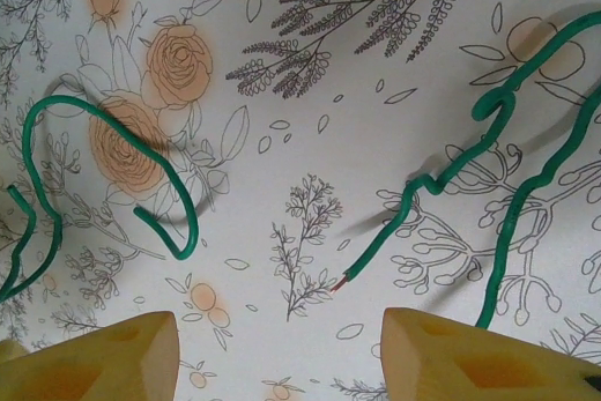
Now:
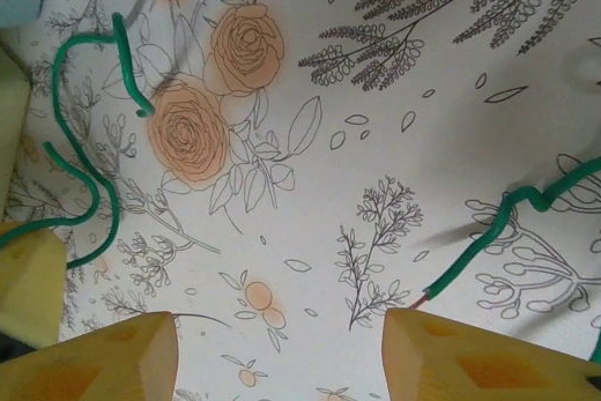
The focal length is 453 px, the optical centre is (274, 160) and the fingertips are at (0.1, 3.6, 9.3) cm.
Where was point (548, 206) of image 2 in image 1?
[441, 190]
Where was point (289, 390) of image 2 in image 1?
[237, 386]
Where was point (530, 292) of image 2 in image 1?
[435, 268]
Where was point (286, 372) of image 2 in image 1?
[233, 369]
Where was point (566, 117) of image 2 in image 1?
[449, 113]
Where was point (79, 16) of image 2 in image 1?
[20, 40]
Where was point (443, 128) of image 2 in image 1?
[352, 128]
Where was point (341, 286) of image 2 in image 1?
[277, 279]
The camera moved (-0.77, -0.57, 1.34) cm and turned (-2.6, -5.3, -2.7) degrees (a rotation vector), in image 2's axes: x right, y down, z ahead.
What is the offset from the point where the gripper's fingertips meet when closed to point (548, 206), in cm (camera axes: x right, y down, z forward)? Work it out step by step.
Match in image 1: (441, 190)
Lens distortion: small
Without the rotation = (441, 190) rotated by (2.6, 5.3, 2.7) degrees = (489, 179)
Disparity in x = 489 - 548 = -59 px
Pixels from centre = 489 - 274 = 215 px
Depth = (focal length × move right - pixels from centre × move ahead) / disparity = (453 × (-0.77) - 215 × 1.34) / (-59) = (-348.81 - 288.1) / (-59) = -636.91 / (-59) = 10.8 cm
Right of the camera = (x - centre x) × depth / focal length = (548 - 274) × 10.8 / 453 = 6.5 cm
Down from the camera = (y - centre y) × depth / focal length = (206 - 160) × 10.8 / 453 = 1.1 cm
From the fingertips = (right, down, depth) - fingertips = (6.5, 1.1, 10.8) - (0.1, 3.6, 9.3) = (6.4, -2.5, 1.5) cm
Between the fingers? no
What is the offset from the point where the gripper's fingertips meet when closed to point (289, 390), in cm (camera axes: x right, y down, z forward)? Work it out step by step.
Match in image 1: (237, 386)
Lens distortion: small
Without the rotation = (237, 386) rotated by (2.6, 5.3, 2.7) degrees = (269, 359)
Disparity in y = 359 - 390 = -31 px
Pixels from centre = 359 - 160 = 199 px
Depth = (focal length × move down - pixels from centre × move ahead) / disparity = (453 × (-0.57) - 199 × 1.34) / (-31) = (-258.21 - 266.66) / (-31) = -524.87 / (-31) = 16.9 cm
Right of the camera = (x - centre x) × depth / focal length = (289 - 274) × 16.9 / 453 = 0.6 cm
Down from the camera = (y - centre y) × depth / focal length = (390 - 160) × 16.9 / 453 = 8.6 cm
From the fingertips = (right, down, depth) - fingertips = (0.6, 8.6, 16.9) - (0.1, 3.6, 9.3) = (0.5, 5.0, 7.6) cm
Between the fingers? no
